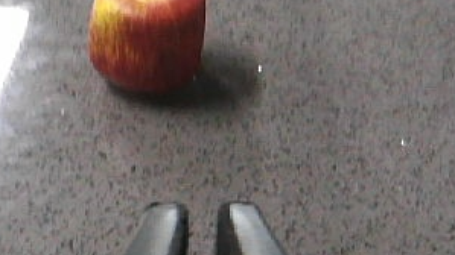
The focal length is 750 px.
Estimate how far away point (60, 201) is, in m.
0.37
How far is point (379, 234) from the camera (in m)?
0.36
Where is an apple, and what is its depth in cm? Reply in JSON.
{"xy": [149, 2], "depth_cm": 40.1}
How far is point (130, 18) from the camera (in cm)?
39.5
